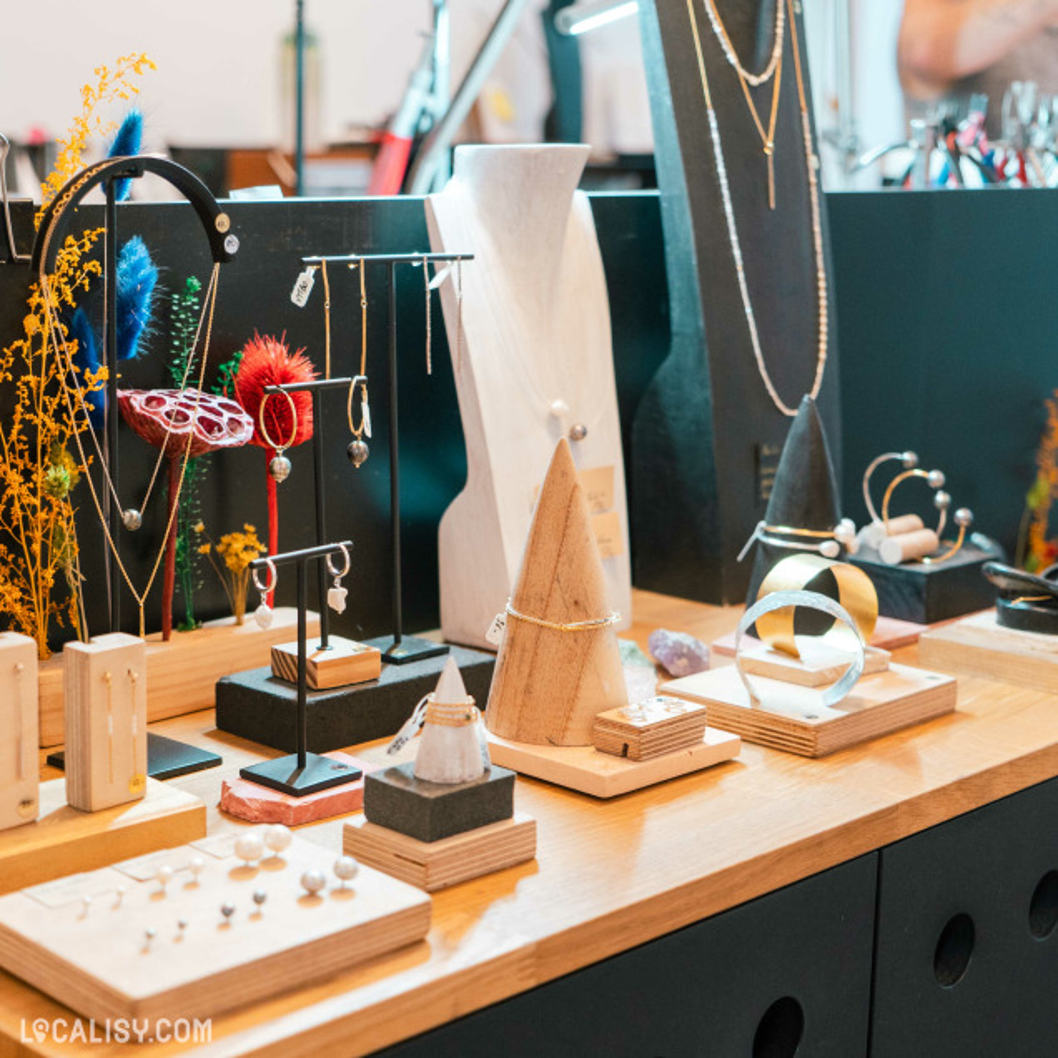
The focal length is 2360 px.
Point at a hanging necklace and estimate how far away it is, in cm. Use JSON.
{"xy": [84, 410], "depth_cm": 121.0}
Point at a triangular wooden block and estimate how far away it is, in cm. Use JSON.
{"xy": [556, 657], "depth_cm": 117.3}
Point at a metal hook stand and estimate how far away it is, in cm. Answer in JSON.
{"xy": [391, 260], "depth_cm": 129.2}
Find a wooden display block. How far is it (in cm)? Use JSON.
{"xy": [809, 712], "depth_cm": 123.8}
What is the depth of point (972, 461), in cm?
170.8
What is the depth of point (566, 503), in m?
1.175
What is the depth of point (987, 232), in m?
1.678
